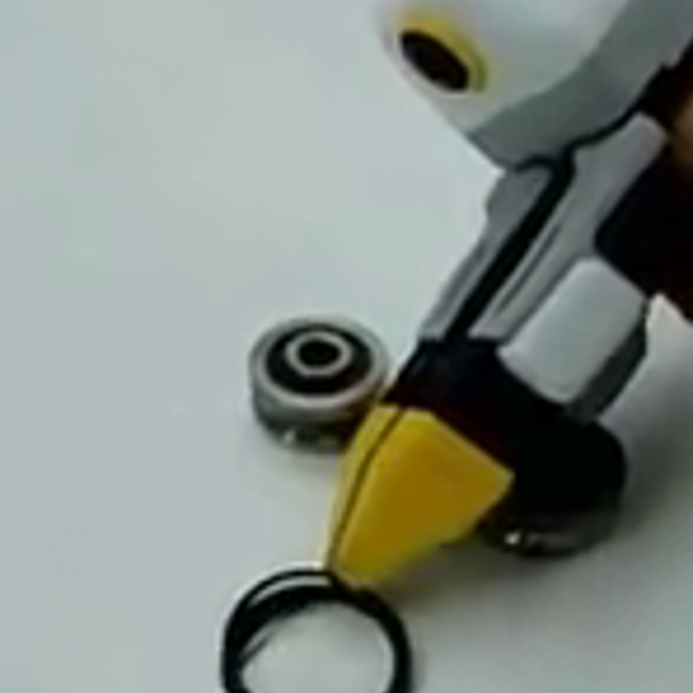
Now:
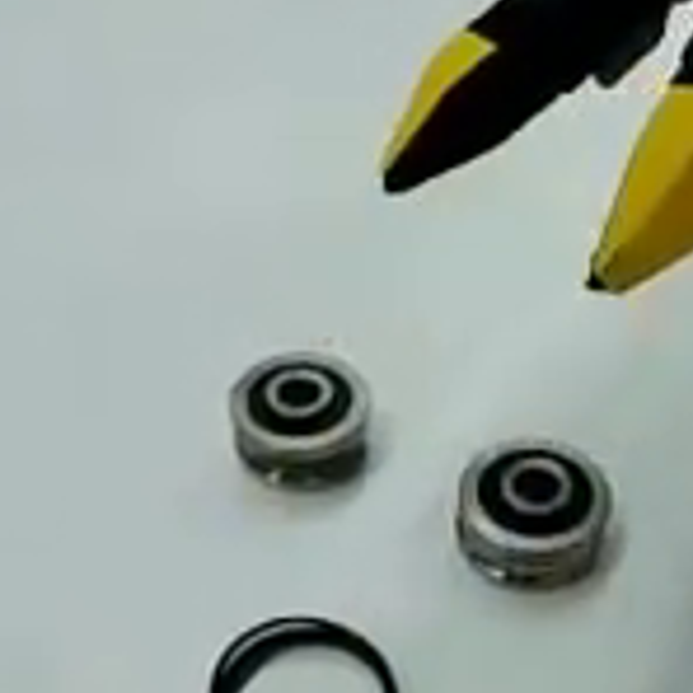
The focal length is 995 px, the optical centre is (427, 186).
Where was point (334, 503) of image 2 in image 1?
[349, 463]
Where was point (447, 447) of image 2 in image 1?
hidden
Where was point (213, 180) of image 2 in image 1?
[240, 153]
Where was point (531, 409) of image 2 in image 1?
hidden
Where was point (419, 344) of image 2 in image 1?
hidden
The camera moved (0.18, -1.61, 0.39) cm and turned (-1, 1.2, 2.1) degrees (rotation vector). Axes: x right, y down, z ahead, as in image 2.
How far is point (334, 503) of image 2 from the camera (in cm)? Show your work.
Match in image 1: (349, 463)
Lens distortion: too large to triangulate
Depth: about 28.1 cm
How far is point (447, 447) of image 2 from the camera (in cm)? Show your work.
Match in image 1: hidden, so can't triangulate
Depth: about 29.9 cm
